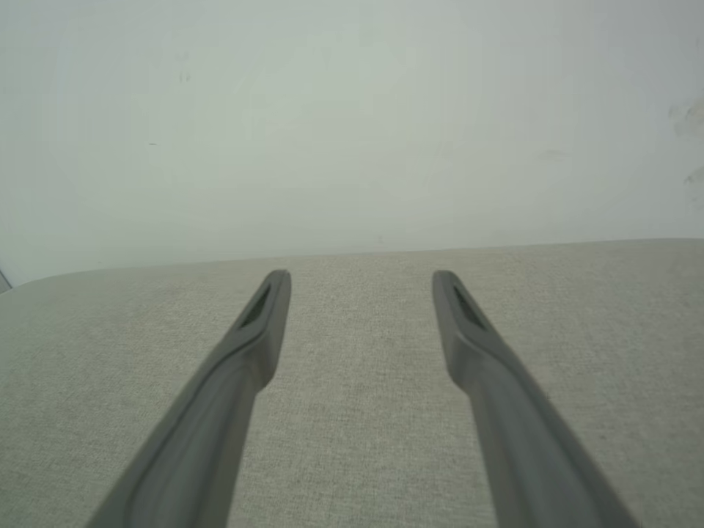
From the look of it, the point at 524,224 is 57.1 centimetres from the camera.
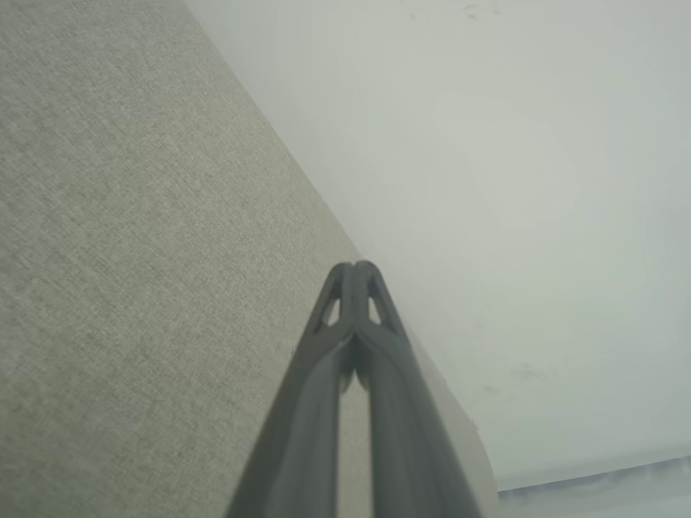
From the look of it, the point at 115,184 is 19.7 centimetres from the camera.
